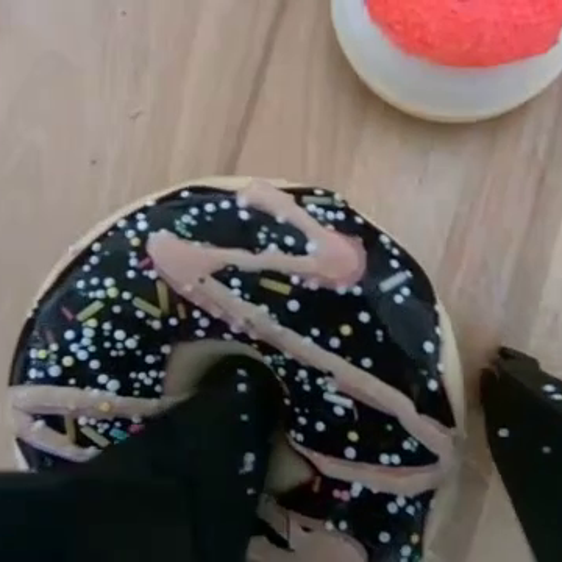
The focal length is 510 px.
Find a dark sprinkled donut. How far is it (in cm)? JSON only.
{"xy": [342, 330], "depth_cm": 7.4}
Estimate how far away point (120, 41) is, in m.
0.089
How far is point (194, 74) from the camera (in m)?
0.089
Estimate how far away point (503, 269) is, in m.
0.084
